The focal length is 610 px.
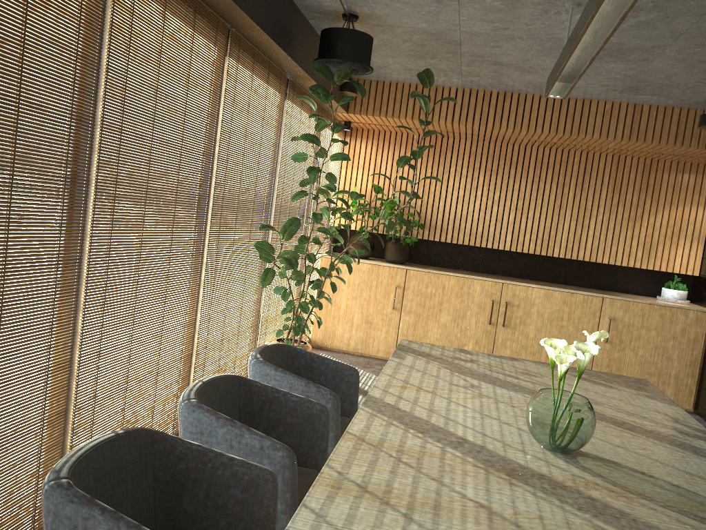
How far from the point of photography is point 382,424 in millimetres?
2726

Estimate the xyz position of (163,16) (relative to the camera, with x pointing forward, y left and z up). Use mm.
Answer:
(3541, 1096, 1435)

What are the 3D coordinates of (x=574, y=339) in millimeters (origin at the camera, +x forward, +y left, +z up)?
(7655, -2775, -928)

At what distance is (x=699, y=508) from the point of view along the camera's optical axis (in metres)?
2.26

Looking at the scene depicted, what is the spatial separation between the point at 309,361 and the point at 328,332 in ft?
13.6

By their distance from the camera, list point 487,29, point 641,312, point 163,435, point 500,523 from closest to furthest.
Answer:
point 500,523
point 163,435
point 487,29
point 641,312

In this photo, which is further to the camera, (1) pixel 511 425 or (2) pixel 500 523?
(1) pixel 511 425

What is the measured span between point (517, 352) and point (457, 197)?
230 cm

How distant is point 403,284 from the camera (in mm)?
8007

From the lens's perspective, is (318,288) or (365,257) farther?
(365,257)

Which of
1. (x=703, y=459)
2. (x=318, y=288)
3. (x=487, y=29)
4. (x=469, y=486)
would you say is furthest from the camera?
(x=318, y=288)

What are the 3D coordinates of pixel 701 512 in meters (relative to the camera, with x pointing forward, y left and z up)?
(2.22, -1.27, -0.90)

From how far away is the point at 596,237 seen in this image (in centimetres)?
811

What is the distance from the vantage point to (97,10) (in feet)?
9.64

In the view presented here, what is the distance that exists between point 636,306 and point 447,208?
8.86 feet

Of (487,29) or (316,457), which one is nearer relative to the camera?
(316,457)

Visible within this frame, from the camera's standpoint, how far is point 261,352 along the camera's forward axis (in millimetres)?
3743

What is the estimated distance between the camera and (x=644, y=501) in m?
2.26

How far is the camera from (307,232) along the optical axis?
7379 mm

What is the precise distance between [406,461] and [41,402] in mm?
1808

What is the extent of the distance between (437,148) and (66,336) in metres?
6.27

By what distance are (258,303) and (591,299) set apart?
4.21 m

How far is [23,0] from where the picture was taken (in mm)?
2472
